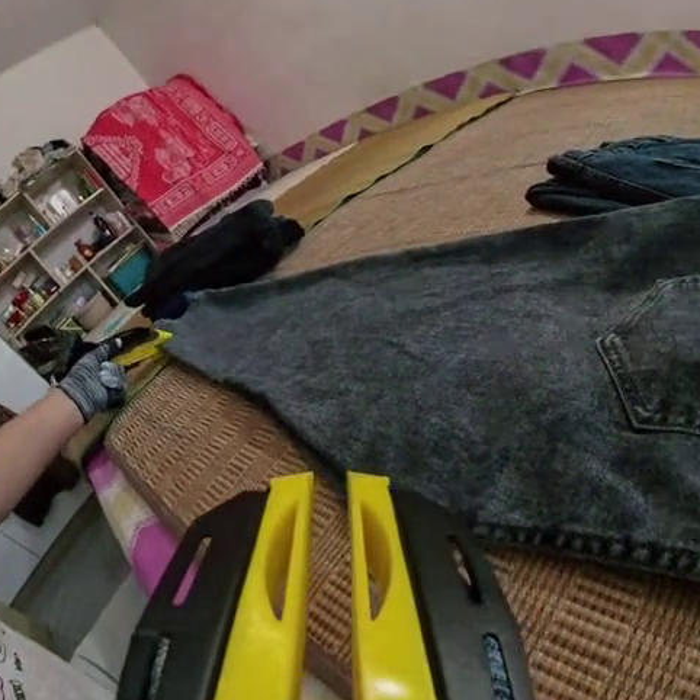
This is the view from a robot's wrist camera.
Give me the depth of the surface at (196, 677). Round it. In this image, the depth of the surface at (196, 677) is roughly 0.05m.
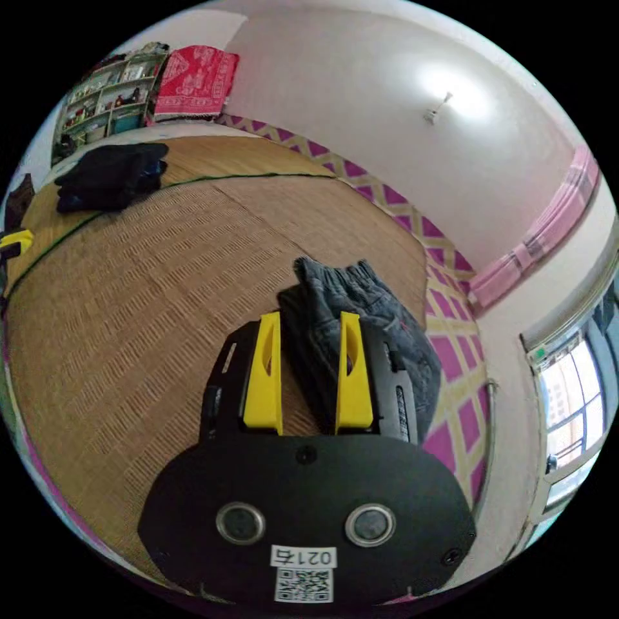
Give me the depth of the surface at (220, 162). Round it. In this image, the depth of the surface at (220, 162) is roughly 0.62m.
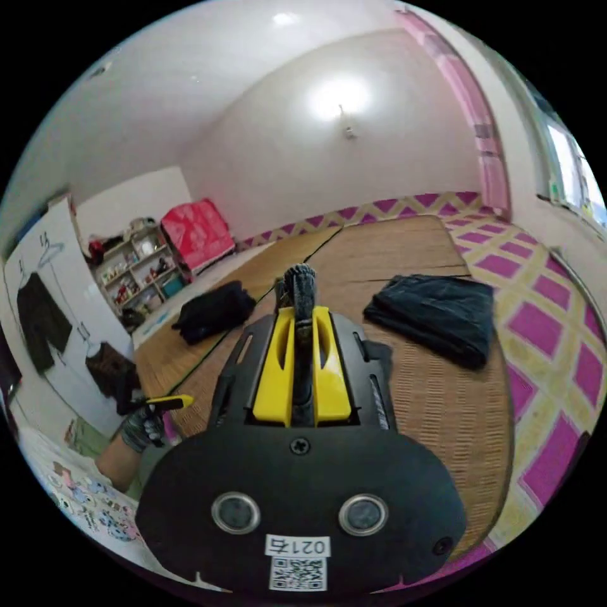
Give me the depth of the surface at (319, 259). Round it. In this image, the depth of the surface at (319, 259) is roughly 1.18m.
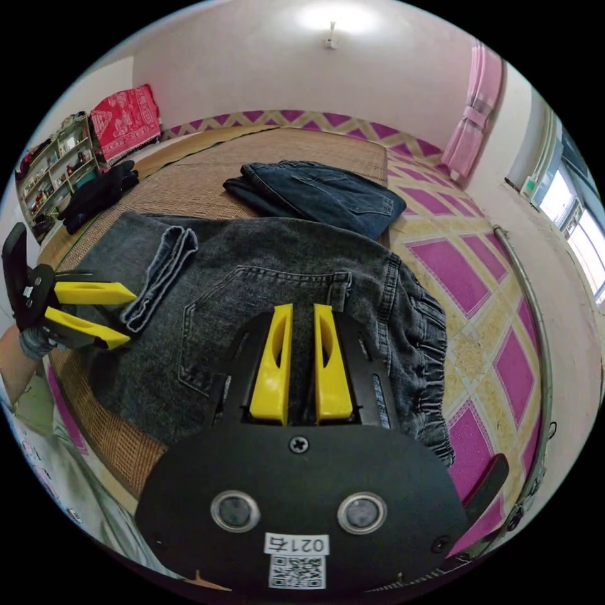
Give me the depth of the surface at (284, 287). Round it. In this image, the depth of the surface at (284, 287) is roughly 0.22m.
